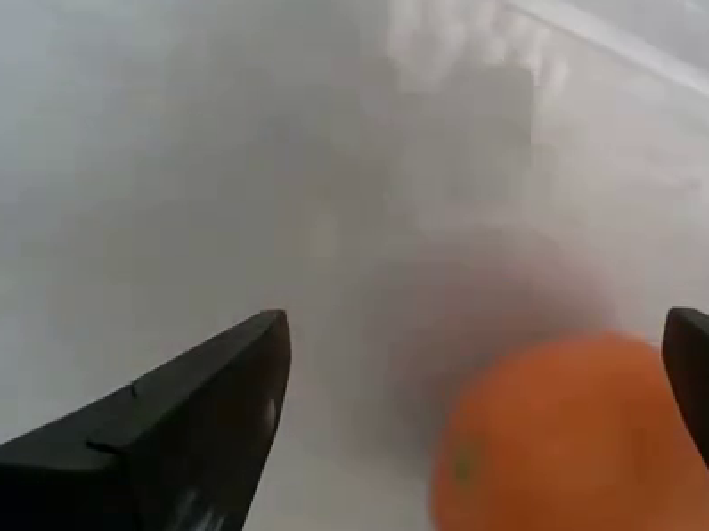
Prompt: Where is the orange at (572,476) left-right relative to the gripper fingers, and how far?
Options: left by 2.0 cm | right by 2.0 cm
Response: right by 2.0 cm

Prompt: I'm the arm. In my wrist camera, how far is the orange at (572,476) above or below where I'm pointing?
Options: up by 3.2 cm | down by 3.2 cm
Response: down by 3.2 cm

